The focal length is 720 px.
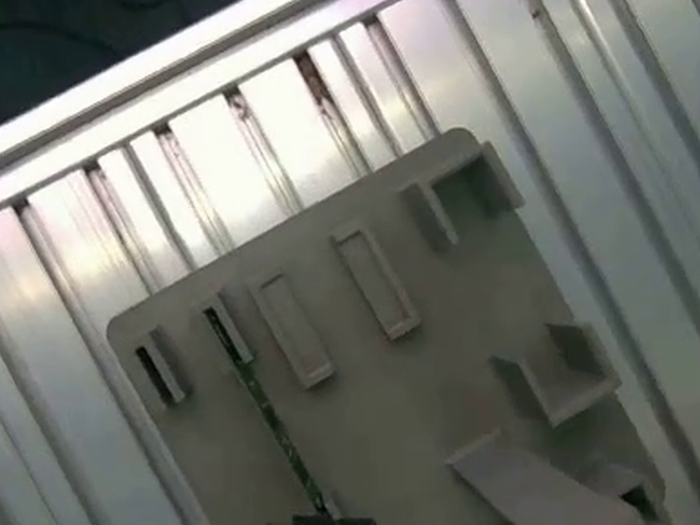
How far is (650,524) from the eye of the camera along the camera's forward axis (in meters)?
0.336

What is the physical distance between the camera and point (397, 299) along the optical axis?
1.141 feet

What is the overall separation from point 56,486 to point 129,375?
0.223 ft

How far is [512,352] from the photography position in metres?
0.363

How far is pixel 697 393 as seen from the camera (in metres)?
0.382

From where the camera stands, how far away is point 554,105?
37.7cm

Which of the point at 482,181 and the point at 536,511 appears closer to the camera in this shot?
the point at 536,511

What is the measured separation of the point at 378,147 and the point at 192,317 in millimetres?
126

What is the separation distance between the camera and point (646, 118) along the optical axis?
0.383m

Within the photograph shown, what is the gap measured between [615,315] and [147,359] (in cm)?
23.6

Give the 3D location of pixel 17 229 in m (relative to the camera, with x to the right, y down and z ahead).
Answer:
(-0.166, -0.017, 0.344)

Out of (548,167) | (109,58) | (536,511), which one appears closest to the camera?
(536,511)

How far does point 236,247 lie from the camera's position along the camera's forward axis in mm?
355

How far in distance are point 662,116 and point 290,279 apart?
210mm

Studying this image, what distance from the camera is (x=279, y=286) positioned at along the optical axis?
0.341 meters

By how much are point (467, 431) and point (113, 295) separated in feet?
0.618

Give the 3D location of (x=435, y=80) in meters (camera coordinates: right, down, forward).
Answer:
(0.042, -0.092, 0.370)

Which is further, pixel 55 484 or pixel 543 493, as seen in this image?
pixel 55 484

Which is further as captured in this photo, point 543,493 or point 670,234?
point 670,234

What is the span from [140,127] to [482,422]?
8.84 inches

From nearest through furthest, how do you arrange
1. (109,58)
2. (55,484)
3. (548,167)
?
(55,484), (548,167), (109,58)

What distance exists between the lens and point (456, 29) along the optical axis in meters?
0.375

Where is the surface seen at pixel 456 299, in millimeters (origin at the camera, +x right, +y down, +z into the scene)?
(52, 18, 360)
